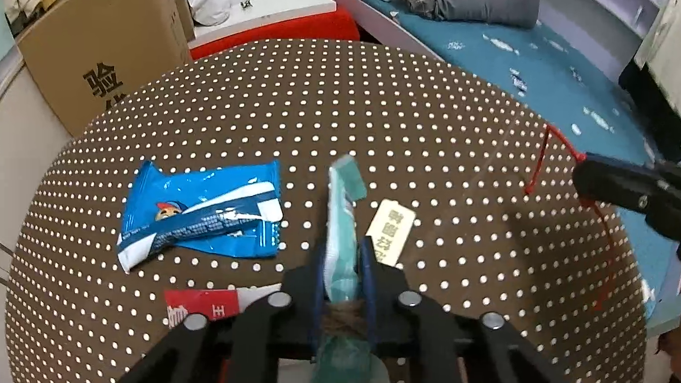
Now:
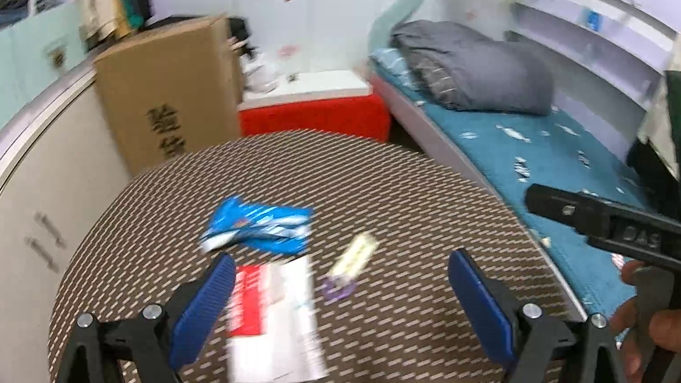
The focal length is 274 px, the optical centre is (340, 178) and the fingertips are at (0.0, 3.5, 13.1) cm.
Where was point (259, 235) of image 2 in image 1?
[195, 231]
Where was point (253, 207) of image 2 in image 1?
[183, 178]
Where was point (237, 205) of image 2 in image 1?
[158, 179]
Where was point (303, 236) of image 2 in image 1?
[272, 220]
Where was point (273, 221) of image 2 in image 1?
[218, 199]
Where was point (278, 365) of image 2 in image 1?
out of view
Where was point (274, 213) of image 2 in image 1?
[217, 184]
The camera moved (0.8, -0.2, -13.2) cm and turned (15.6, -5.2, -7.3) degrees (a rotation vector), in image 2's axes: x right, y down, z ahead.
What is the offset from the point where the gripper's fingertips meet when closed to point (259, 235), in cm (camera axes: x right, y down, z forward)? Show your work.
Match in image 1: (195, 231)
Lens distortion: noticeable, but triangulation still works here
Corrected for the turn = (195, 231) rotated by (-15.6, 5.2, 7.3) degrees = (204, 291)
Shift in y = 291 - 235 = 56 px
Pixels from centre = 291 - 178 = 113 px
Depth = (focal length · move down - pixels from centre · move ahead) / shift = (274 · (-0.2) - 113 · (-13.2)) / 56 = (-54.8 - (-1491.6)) / 56 = 1436.8 / 56 = 25.7 cm
Right of the camera ≈ -7.9 cm
Down from the camera ≈ 5.6 cm
Offset = (right, down, depth) - fingertips = (-7.9, 5.6, 25.7) - (0.0, 3.5, 13.1) = (-7.9, 2.1, 12.6) cm
Would the fingertips close on that exact spot? no
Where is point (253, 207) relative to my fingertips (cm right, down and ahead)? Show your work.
Match in image 1: (183, 178)
Lens distortion: too large to triangulate
Depth by eye ≈ 27.3 cm
Right of the camera ≈ -9.0 cm
Down from the camera ≈ 3.1 cm
Offset = (right, down, depth) - fingertips = (-9.0, 3.1, 27.3) - (0.0, 3.5, 13.1) = (-9.0, -0.4, 14.2) cm
Would the fingertips close on that exact spot? no
